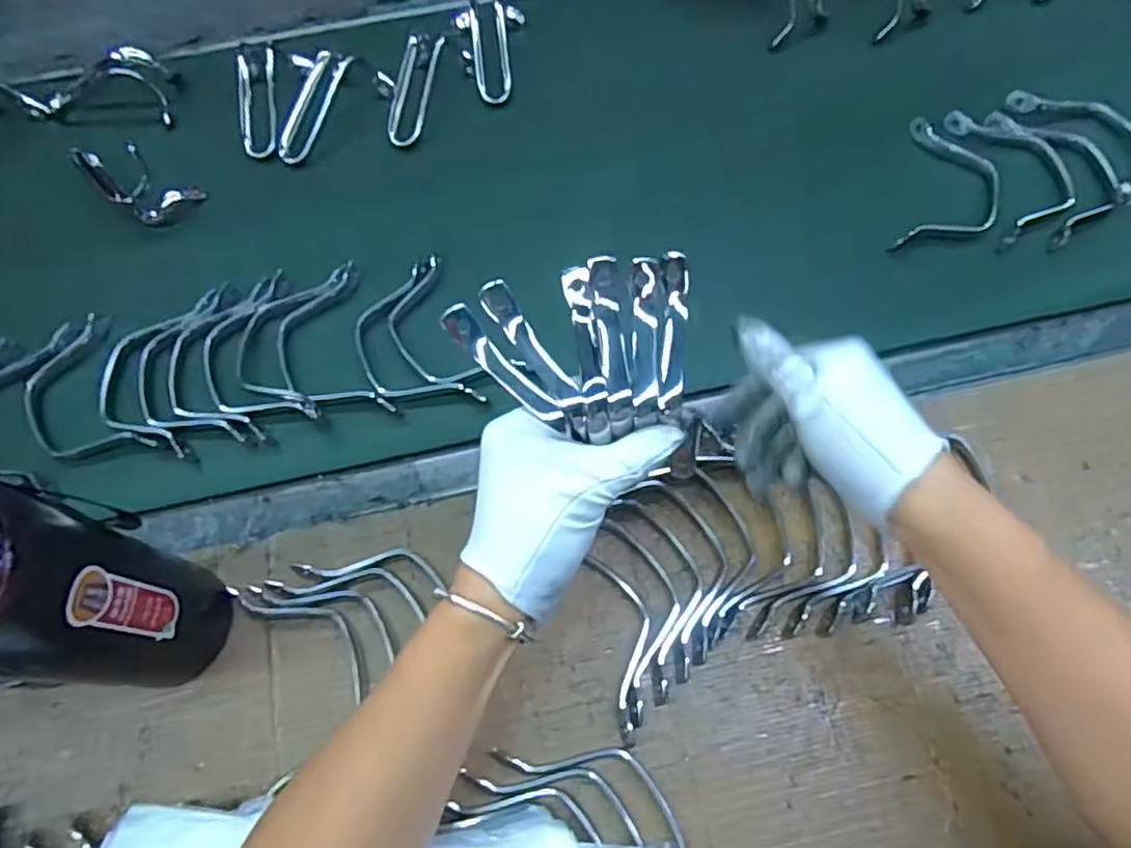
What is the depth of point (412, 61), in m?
0.627
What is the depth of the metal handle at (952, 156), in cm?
57.6
